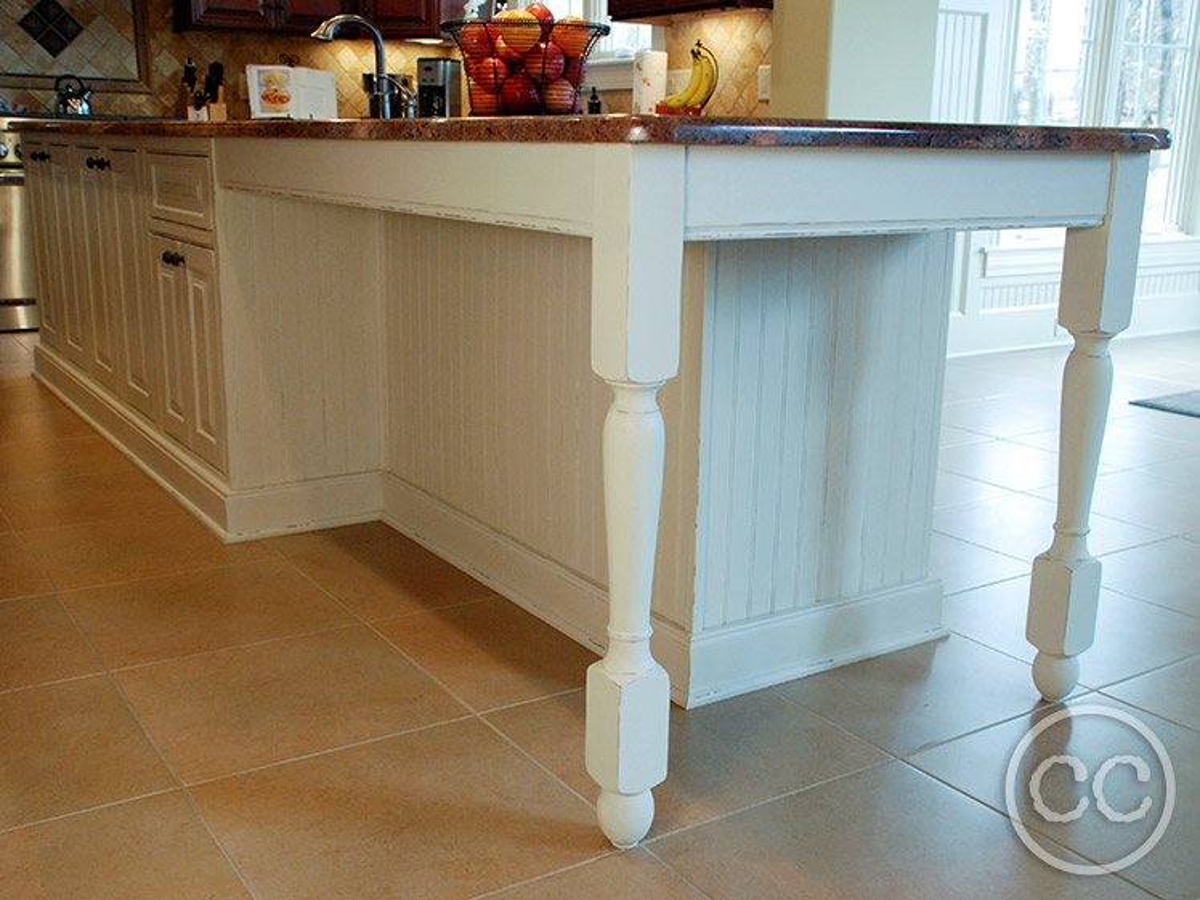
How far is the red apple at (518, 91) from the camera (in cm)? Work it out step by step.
Endpoints: (499, 93), (540, 93)
Physical size ≈ 7.4 cm
Size in the image = 540 - 499 = 41 px
Focal length ≈ 1200 px
Depth = focal length · physical size / size in the image = 1200 · 7.4 / 41 = 216.6 cm
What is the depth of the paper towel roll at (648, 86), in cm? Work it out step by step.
Endpoints: (651, 50), (648, 114)
Physical size ≈ 16.3 cm
Size in the image = √((651 - 648)² + (114 - 50)²) = 64 px
Depth = focal length · physical size / size in the image = 1200 · 16.3 / 64 = 305.6 cm
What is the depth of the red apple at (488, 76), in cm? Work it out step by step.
Endpoints: (467, 72), (509, 72)
Physical size ≈ 7.6 cm
Size in the image = 509 - 467 = 42 px
Depth = focal length · physical size / size in the image = 1200 · 7.6 / 42 = 217.1 cm
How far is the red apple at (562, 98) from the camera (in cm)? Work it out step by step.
Endpoints: (560, 77), (560, 114)
Physical size ≈ 6.7 cm
Size in the image = 114 - 77 = 37 px
Depth = focal length · physical size / size in the image = 1200 · 6.7 / 37 = 217.3 cm
